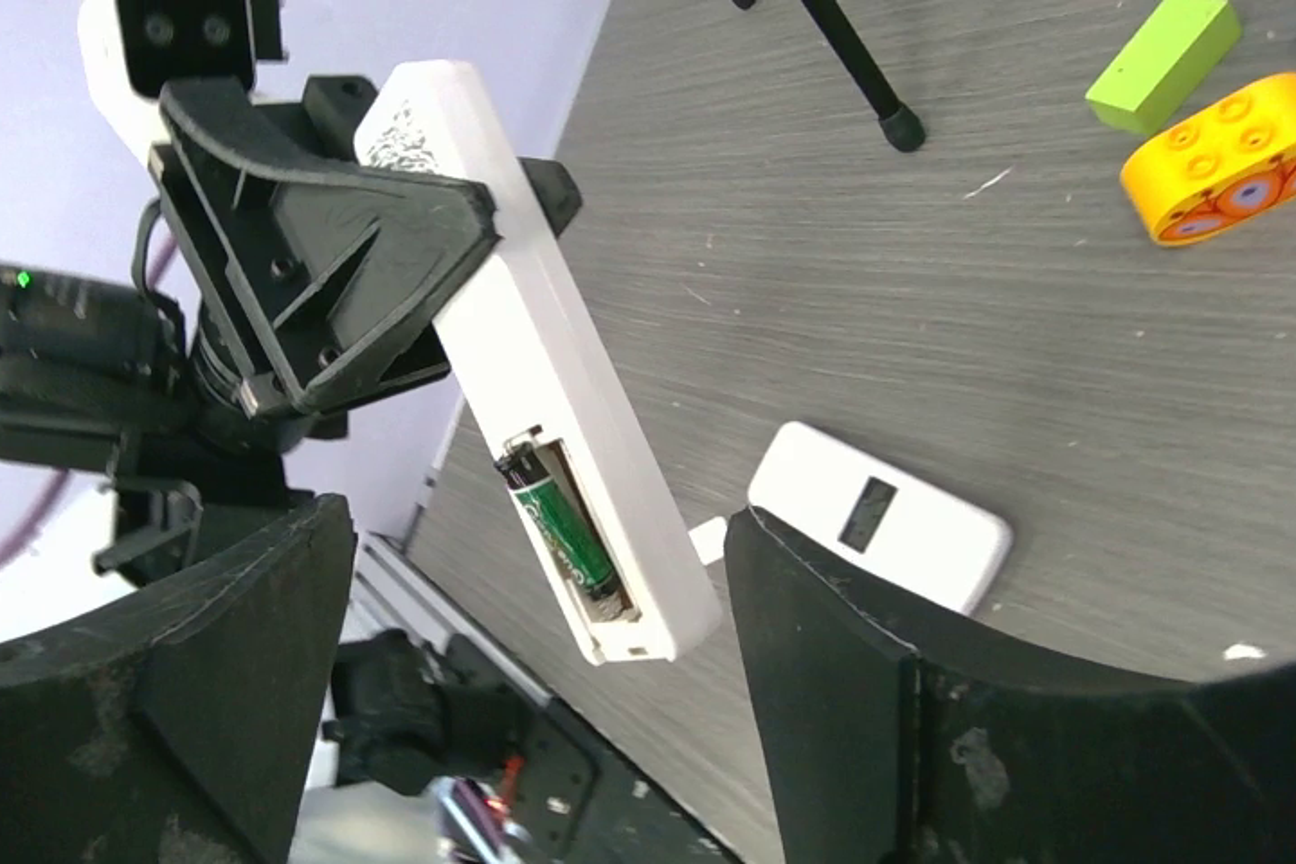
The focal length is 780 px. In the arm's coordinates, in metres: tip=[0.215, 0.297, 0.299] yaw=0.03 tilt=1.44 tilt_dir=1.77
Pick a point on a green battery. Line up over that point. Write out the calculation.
Green battery: at (567, 535)
Going straight down, the gripper lands at: (685, 564)
Error right in the picture ≈ -0.021 m
Error up in the picture ≈ 0.009 m
Picture right, in the arm's axes = (cos(yaw), sin(yaw)) = (cos(0.03), sin(0.03)) = (1.000, 0.030)
Picture up, in the arm's axes = (-sin(yaw), cos(yaw)) = (-0.030, 1.000)
Move = error right * picture right + error up * picture up = -0.021 * (1.000, 0.030) + 0.009 * (-0.030, 1.000) = (-0.021, 0.008) m
Target = tip + move = (0.215, 0.297) + (-0.021, 0.008) = (0.194, 0.305) m
Distance to move = sqrt((-0.021)^2 + 0.008^2) = 0.022 m
Lined up before the move (within 0.02 m)? 0.022 >= 0.02, so no
